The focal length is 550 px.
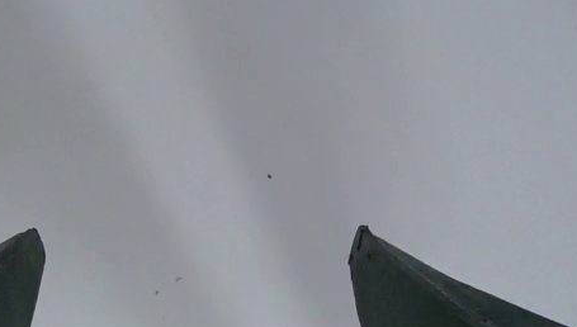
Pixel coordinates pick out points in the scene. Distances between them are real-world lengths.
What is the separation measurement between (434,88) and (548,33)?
65 mm

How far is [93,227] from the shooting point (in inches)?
13.79

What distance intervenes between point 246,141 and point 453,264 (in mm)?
144

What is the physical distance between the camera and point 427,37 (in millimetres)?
328

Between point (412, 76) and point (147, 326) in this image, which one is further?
point (147, 326)

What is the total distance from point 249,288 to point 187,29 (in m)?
0.168

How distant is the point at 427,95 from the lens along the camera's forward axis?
1.089 feet

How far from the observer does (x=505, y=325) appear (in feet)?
0.296

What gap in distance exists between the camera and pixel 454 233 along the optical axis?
342 mm

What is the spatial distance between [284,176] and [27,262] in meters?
0.224

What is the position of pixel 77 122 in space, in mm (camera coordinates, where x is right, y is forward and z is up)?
(-138, 342, 27)

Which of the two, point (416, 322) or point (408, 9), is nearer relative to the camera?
point (416, 322)

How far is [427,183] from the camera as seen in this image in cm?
33.8

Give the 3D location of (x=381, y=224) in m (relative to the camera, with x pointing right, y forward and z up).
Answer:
(0.054, 0.343, -0.037)

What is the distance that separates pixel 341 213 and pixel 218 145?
86 millimetres

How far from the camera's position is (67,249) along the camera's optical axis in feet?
1.158

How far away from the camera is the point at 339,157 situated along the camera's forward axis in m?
0.339

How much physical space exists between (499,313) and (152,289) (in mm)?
293

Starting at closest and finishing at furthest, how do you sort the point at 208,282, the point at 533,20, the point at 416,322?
the point at 416,322 < the point at 533,20 < the point at 208,282

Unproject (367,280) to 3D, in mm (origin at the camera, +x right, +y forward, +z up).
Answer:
(19, 140, -29)

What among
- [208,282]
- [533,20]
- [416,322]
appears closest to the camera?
[416,322]

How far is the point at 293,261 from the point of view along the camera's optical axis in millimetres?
348

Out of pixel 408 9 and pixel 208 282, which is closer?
pixel 408 9
